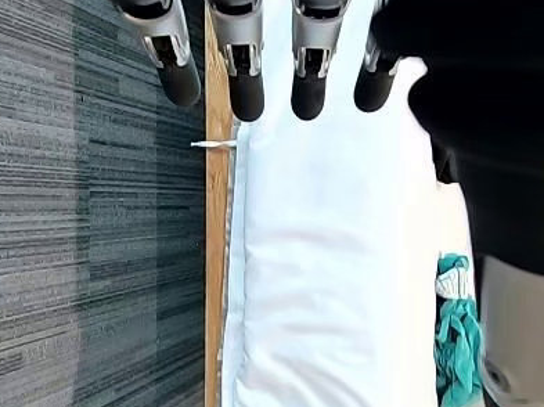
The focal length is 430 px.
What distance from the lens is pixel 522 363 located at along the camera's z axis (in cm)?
8.5

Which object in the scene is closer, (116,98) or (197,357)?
(116,98)

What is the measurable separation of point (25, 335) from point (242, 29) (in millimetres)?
822

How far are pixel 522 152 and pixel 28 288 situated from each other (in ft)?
2.882

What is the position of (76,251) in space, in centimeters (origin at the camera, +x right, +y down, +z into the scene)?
(-37.1, 9.2, 86.9)

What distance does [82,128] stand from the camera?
0.871m

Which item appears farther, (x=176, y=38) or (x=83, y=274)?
(x=83, y=274)

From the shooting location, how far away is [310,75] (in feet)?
0.551

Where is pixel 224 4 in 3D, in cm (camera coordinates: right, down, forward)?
(-1.3, -5.6, 12.4)

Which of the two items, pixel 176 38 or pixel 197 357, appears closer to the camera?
pixel 176 38

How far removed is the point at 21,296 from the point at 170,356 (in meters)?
0.403

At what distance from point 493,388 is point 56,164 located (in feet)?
2.833

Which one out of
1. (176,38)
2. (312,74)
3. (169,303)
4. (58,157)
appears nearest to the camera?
(176,38)

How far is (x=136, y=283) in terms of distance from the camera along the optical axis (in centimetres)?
98.5

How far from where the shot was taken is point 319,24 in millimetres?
136

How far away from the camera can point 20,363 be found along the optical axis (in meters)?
0.785

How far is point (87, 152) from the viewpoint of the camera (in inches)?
34.68

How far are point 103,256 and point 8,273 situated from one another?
0.177 meters

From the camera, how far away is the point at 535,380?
0.281 feet

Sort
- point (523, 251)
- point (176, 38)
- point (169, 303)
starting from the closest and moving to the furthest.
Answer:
point (523, 251) < point (176, 38) < point (169, 303)

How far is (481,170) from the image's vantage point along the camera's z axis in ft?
0.217

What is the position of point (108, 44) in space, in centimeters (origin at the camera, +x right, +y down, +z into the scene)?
(-32.5, -31.9, 91.1)

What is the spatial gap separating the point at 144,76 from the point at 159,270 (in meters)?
0.439
